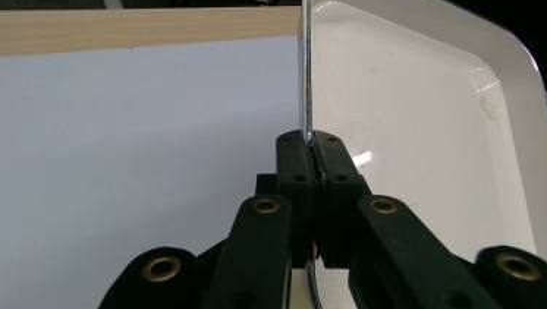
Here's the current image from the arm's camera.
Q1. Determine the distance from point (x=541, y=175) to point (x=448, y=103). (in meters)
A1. ~0.074 meters

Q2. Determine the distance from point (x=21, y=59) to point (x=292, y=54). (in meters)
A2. ~0.259 meters

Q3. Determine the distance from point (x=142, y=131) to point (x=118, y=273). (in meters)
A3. ~0.112 meters

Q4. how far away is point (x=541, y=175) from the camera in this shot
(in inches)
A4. ~7.6 inches

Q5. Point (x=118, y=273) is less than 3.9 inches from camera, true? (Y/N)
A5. N

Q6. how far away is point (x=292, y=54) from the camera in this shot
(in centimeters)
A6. ~38.0 centimeters

